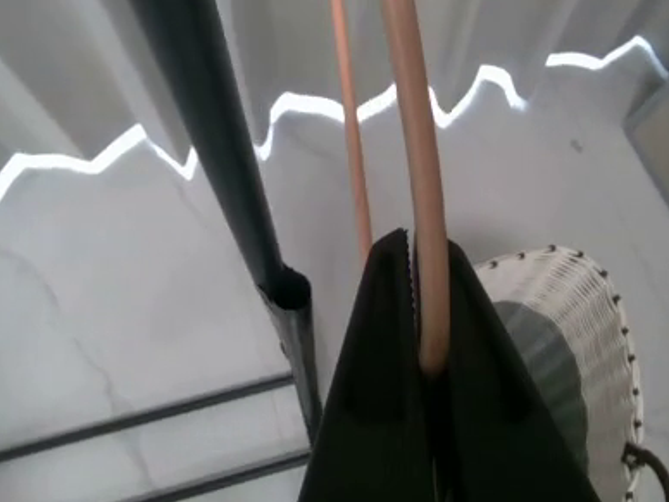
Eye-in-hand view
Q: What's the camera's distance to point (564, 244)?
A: 1166 mm.
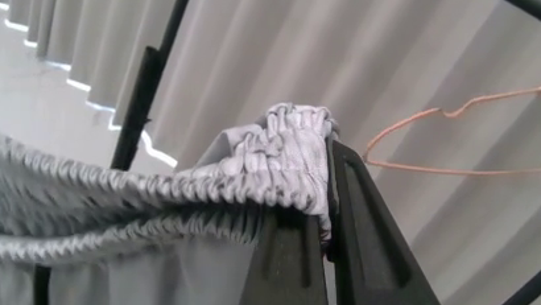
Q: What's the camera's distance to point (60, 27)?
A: 1936 mm.
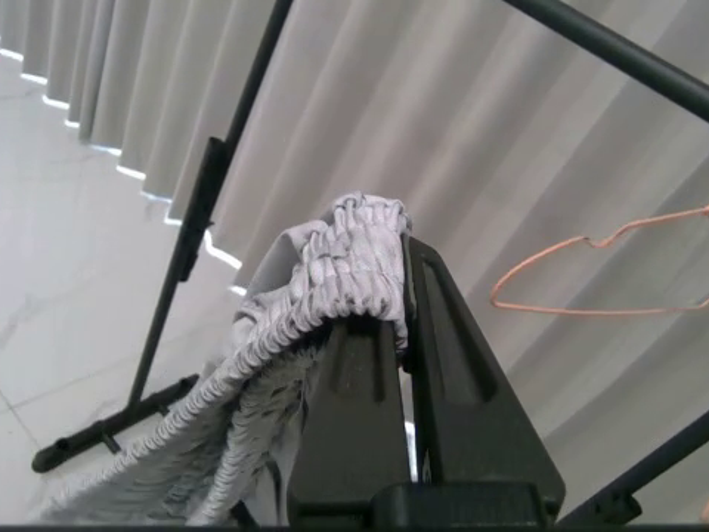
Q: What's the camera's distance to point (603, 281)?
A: 1072 mm.
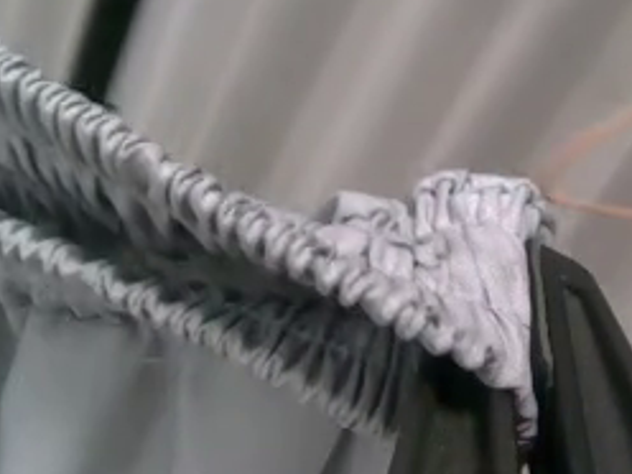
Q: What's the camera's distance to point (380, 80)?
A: 1407 mm.
